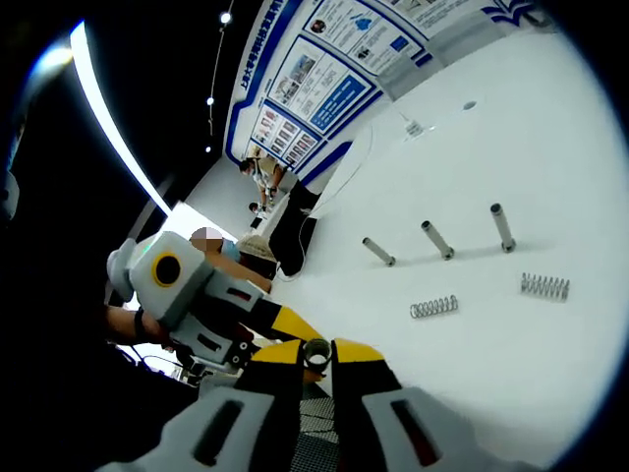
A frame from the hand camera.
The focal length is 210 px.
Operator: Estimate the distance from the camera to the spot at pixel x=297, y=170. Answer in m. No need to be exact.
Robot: Approximately 3.7 m
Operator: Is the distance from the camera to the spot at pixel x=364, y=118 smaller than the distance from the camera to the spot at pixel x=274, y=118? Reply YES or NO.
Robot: YES
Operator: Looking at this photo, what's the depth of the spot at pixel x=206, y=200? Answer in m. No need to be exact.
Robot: Approximately 4.0 m
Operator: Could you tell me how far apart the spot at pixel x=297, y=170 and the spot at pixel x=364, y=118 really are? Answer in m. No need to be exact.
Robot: Approximately 1.8 m
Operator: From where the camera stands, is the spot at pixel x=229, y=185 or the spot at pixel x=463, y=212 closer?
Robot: The spot at pixel x=463, y=212
